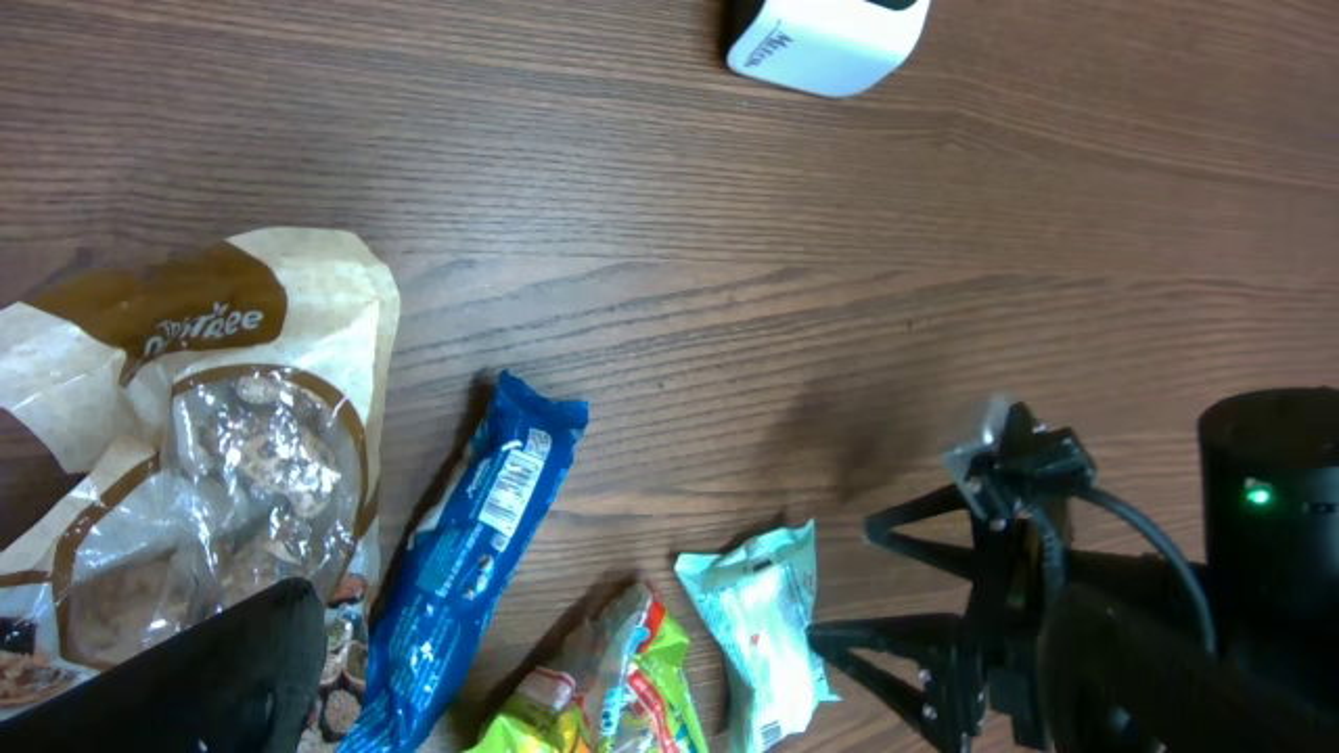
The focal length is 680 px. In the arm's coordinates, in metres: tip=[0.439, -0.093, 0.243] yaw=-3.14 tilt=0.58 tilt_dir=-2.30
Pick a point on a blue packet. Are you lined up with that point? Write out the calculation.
Blue packet: at (467, 544)
Going straight down, the gripper lands at: (458, 429)
Gap right in the image ≈ 0.000 m
Gap up in the image ≈ -0.046 m
Image right, in the arm's axes = (cos(yaw), sin(yaw)) = (cos(-3.14), sin(-3.14)) = (-1.000, -0.002)
Image up, in the arm's axes = (-sin(yaw), cos(yaw)) = (0.002, -1.000)
Move = gap right · image right + gap up · image up = 0.000 · (-1.000, -0.002) + (-0.046) · (0.002, -1.000) = (0.000, 0.046) m
Goal = tip + move = (0.439, -0.093) + (0.000, 0.046) = (0.439, -0.047) m
Length of the move = √(0.000² + 0.046²) = 0.046 m
Lined up (within 0.02 m)? 0.046 ≥ 0.02, so no
